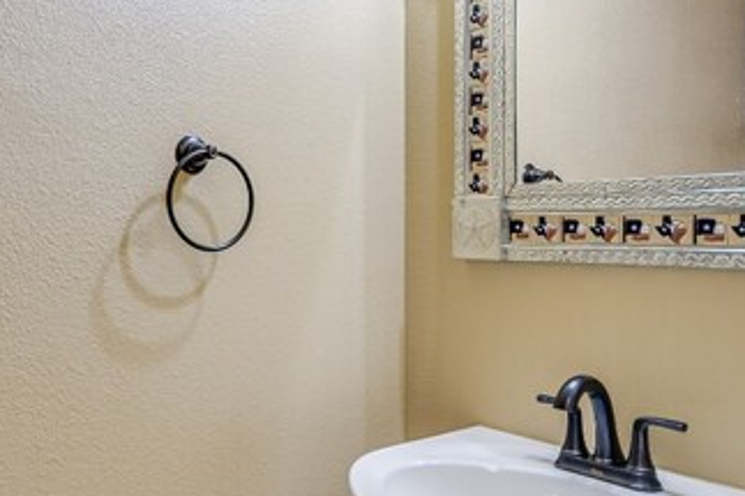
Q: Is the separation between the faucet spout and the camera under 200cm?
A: yes
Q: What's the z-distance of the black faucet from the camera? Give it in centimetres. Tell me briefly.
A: The black faucet sits about 111.1cm away.
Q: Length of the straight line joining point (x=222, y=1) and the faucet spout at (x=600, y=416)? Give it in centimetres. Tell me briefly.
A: I'd say 72.8cm.
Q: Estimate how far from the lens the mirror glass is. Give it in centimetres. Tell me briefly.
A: 114.6cm or so.
